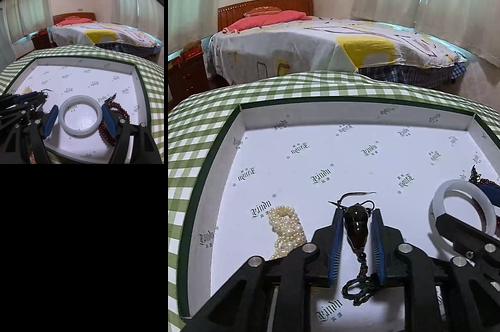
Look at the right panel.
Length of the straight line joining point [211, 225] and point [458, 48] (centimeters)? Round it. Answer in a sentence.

It comes to 179 cm.

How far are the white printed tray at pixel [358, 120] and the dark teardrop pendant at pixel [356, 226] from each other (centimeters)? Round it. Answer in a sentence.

The distance is about 13 cm.

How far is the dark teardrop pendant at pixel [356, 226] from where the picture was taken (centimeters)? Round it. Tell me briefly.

12 cm, roughly.

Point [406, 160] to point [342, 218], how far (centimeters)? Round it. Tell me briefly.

Just about 10 cm.

